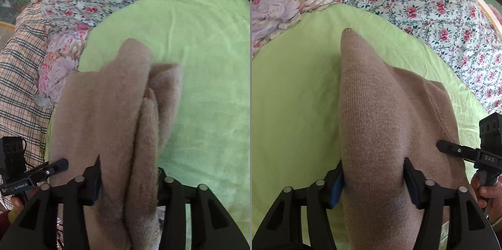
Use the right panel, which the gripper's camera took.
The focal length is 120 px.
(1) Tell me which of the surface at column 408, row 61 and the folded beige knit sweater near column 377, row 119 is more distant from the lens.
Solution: The surface at column 408, row 61
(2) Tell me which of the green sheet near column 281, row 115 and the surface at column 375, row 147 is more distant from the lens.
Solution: The green sheet near column 281, row 115
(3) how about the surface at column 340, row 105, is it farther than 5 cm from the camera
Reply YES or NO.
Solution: YES
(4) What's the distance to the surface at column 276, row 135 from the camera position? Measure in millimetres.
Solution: Approximately 114 mm
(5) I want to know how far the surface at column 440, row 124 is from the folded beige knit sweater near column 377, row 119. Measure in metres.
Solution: Approximately 0.138 m
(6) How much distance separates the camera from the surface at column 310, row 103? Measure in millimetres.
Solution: Approximately 152 mm
